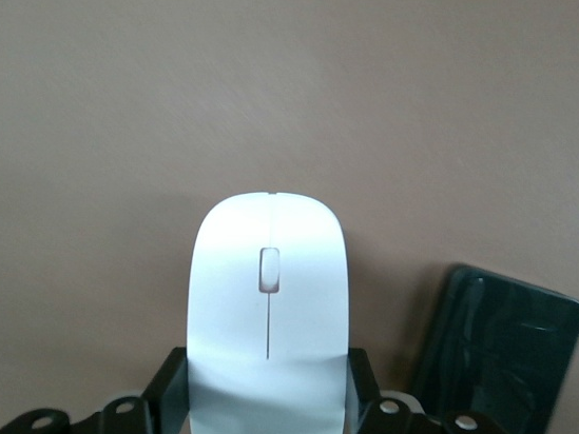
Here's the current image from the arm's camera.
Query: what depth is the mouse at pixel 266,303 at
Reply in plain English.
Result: Along the camera's viewing axis, the mouse at pixel 266,303 is 14.3 centimeters out.
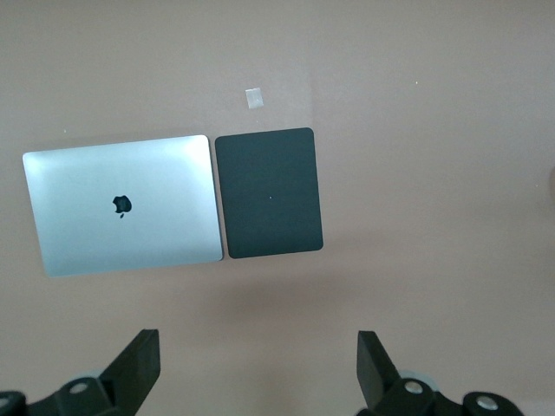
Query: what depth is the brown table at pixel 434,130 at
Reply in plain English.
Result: Along the camera's viewing axis, the brown table at pixel 434,130 is 55.6 centimeters out.
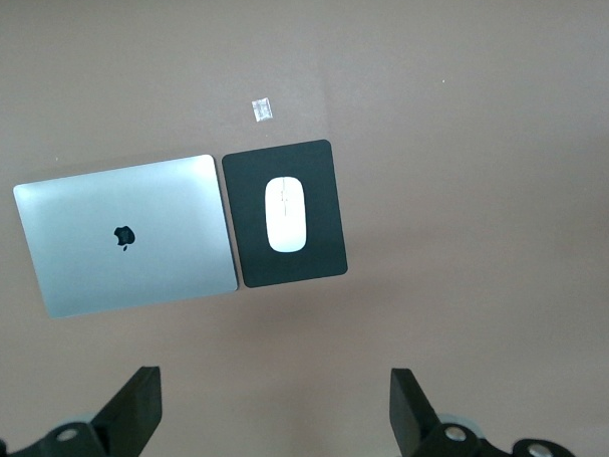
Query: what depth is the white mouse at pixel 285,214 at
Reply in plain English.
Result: Along the camera's viewing axis, the white mouse at pixel 285,214 is 57.5 centimeters out.
